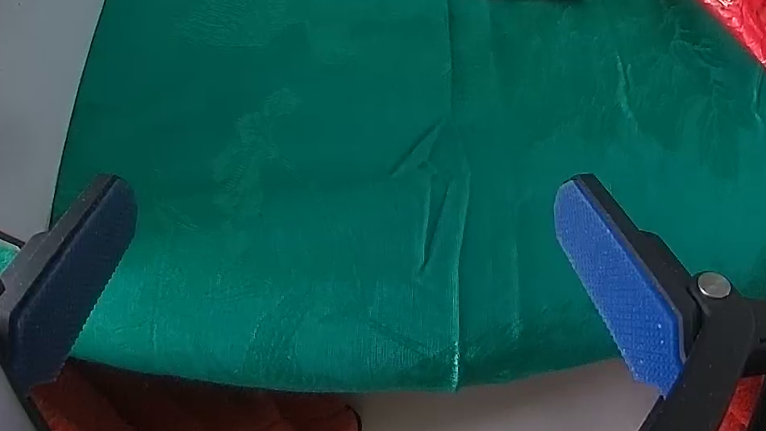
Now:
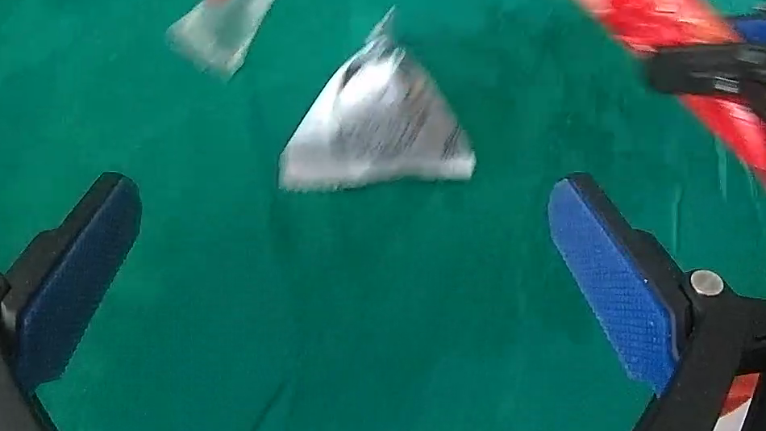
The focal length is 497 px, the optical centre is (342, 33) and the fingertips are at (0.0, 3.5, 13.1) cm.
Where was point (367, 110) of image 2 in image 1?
out of view
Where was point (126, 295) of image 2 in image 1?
[330, 52]
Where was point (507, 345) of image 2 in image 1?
[609, 134]
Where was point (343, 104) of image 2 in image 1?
out of view
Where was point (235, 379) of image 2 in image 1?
[398, 118]
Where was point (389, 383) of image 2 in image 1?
[513, 142]
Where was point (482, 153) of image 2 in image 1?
out of view
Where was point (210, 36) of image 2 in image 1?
out of view
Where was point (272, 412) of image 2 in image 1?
[419, 147]
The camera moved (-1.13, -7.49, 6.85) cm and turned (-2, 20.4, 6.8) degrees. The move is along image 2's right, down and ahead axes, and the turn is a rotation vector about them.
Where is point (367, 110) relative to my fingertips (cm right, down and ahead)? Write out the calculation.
Match in image 1: out of view, so can't triangulate
Depth ~ 13.5 cm
Right of the camera = (x - centre x) * depth / focal length = (367 - 342) * 13.5 / 497 = 0.7 cm
Down from the camera = (y - centre y) * depth / focal length = (110 - 33) * 13.5 / 497 = 2.1 cm
From the fingertips = (right, down, depth) - fingertips = (0.7, 2.1, 13.5) - (0.0, 3.5, 13.1) = (0.7, -1.4, 0.4) cm
Between the fingers? maybe
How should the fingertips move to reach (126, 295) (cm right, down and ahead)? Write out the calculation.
Match in image 1: (330, 52)
Lens distortion: too large to triangulate
Depth ~ 12.9 cm
Right of the camera ~ -6.7 cm
Down from the camera ~ 8.1 cm
From the fingertips = (right, down, depth) - fingertips = (-6.7, 8.1, 12.9) - (0.0, 3.5, 13.1) = (-6.7, 4.6, -0.2) cm
Between the fingers? no
